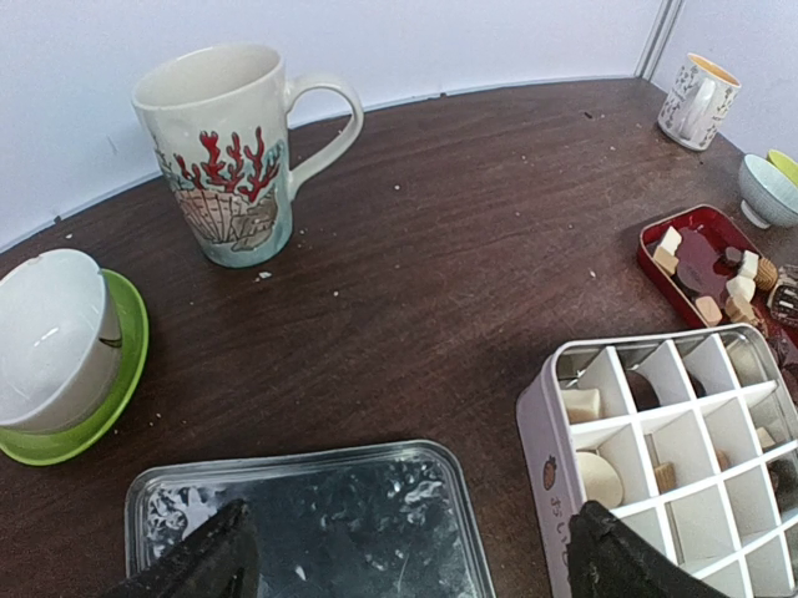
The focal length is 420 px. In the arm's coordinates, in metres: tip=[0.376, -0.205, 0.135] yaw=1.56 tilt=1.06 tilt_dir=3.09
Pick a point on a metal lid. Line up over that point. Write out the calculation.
Metal lid: at (324, 525)
Spot straight below the gripper: (396, 555)
Error right in the picture ~ -0.037 m
Error up in the picture ~ 0.015 m
Picture right, in the arm's axes = (cos(yaw), sin(yaw)) = (cos(1.56), sin(1.56)) = (0.011, 1.000)
Picture up, in the arm's axes = (-sin(yaw), cos(yaw)) = (-1.000, 0.011)
Move = error right * picture right + error up * picture up = -0.037 * (0.011, 1.000) + 0.015 * (-1.000, 0.011) = (-0.015, -0.037) m
New position = tip + move = (0.376, -0.205) + (-0.015, -0.037) = (0.361, -0.242) m
Length of the move = sqrt((-0.015)**2 + (-0.037)**2) = 0.040 m
Lined up already (within 0.02 m)? 0.040 >= 0.02, so no
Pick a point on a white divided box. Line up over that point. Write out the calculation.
White divided box: at (545, 430)
Spot straight below the gripper: (396, 555)
Error right in the picture ~ 0.073 m
Error up in the picture ~ 0.059 m
Picture right, in the arm's axes = (cos(yaw), sin(yaw)) = (cos(1.56), sin(1.56)) = (0.011, 1.000)
Picture up, in the arm's axes = (-sin(yaw), cos(yaw)) = (-1.000, 0.011)
Move = error right * picture right + error up * picture up = 0.073 * (0.011, 1.000) + 0.059 * (-1.000, 0.011) = (-0.058, 0.074) m
New position = tip + move = (0.376, -0.205) + (-0.058, 0.074) = (0.318, -0.131) m
Length of the move = sqrt((-0.058)**2 + 0.074**2) = 0.094 m
Lined up already (within 0.02 m)? 0.094 >= 0.02, so no
